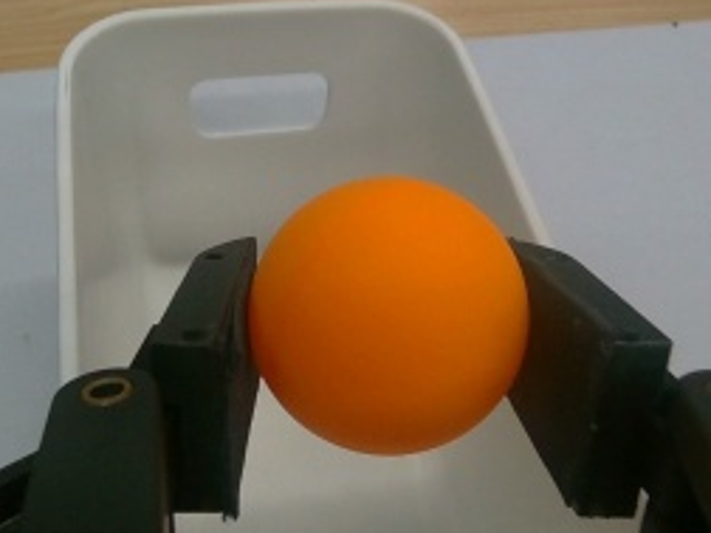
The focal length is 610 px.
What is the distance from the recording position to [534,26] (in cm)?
36.3

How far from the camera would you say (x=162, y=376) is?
0.074 m

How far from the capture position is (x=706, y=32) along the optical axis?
0.341 meters

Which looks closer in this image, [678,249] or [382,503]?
[382,503]

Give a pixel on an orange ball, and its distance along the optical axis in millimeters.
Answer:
(387, 314), 82 millimeters

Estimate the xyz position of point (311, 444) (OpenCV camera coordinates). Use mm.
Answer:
(-14, 57, 196)

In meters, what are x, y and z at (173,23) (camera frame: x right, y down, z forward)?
(-0.046, -0.061, 0.154)

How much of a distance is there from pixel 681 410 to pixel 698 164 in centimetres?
25.4

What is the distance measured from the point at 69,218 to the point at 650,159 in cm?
25.6

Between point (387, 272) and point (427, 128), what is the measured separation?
0.105 metres

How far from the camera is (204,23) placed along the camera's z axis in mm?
156

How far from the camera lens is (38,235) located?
225 mm

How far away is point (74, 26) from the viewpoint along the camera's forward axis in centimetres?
31.7

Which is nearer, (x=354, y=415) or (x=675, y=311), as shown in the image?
(x=354, y=415)

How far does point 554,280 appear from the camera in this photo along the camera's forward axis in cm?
8.9

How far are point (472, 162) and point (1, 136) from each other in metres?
0.201

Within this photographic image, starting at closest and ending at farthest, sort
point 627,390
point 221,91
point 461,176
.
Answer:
point 627,390
point 461,176
point 221,91

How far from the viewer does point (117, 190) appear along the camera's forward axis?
17.9 centimetres
